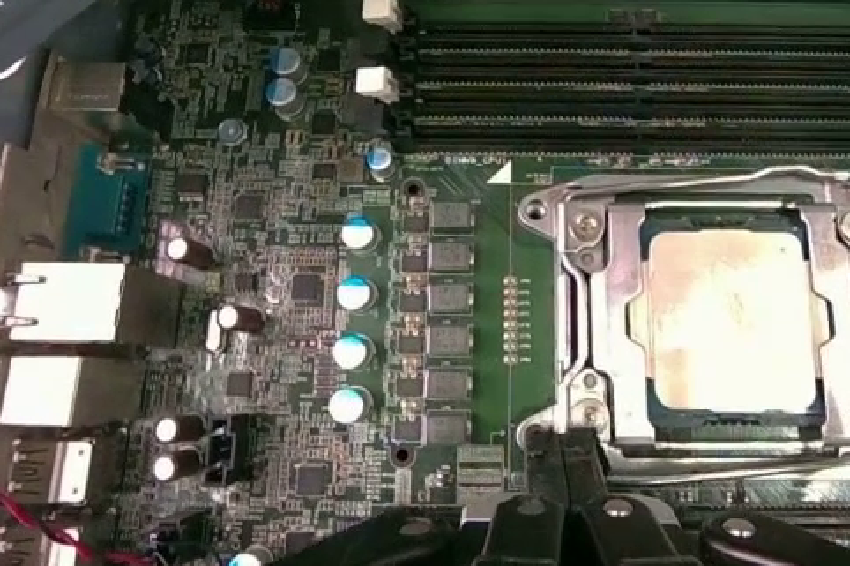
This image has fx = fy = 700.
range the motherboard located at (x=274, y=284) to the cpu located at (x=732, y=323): 11.4cm
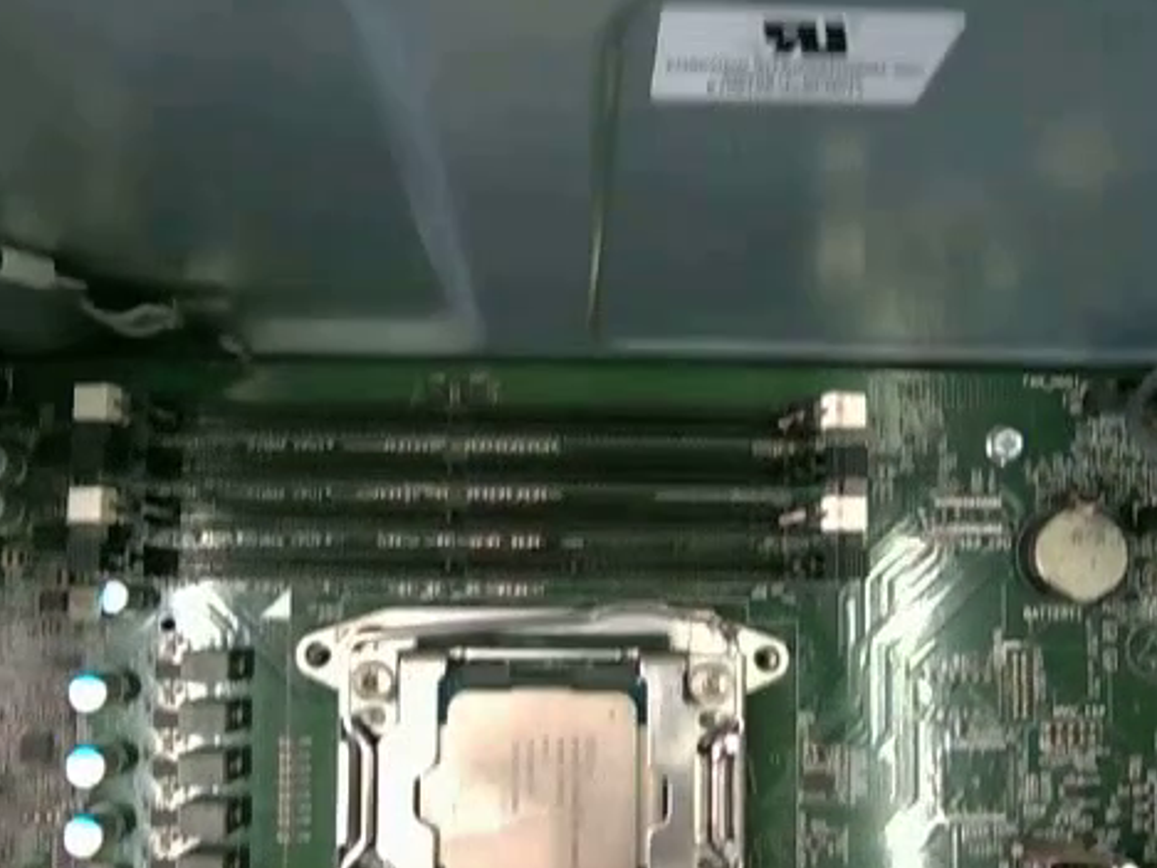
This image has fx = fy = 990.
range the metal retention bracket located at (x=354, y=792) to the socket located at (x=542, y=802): 3.9cm
